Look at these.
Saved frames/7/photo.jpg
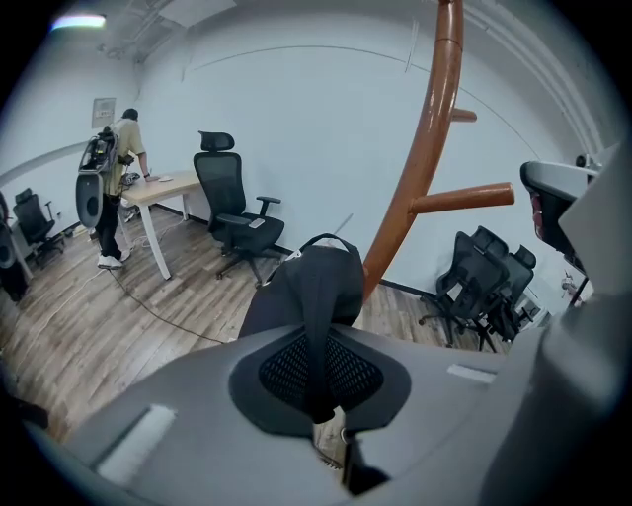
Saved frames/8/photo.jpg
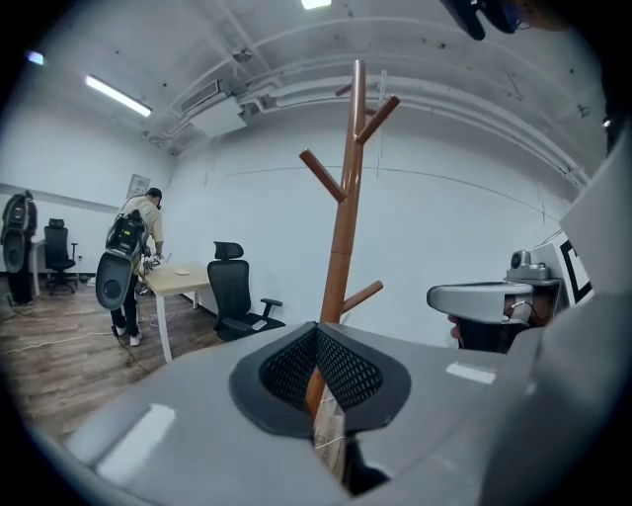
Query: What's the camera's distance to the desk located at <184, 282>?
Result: 3.6 ft
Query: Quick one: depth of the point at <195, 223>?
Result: 6.8 ft
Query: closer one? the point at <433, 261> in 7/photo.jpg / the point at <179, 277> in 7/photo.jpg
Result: the point at <179, 277> in 7/photo.jpg
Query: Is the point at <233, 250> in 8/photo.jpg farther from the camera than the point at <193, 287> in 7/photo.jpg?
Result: yes
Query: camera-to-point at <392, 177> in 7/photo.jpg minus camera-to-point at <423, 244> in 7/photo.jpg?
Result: -0.6 ft
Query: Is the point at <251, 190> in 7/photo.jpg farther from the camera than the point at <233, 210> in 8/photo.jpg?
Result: no
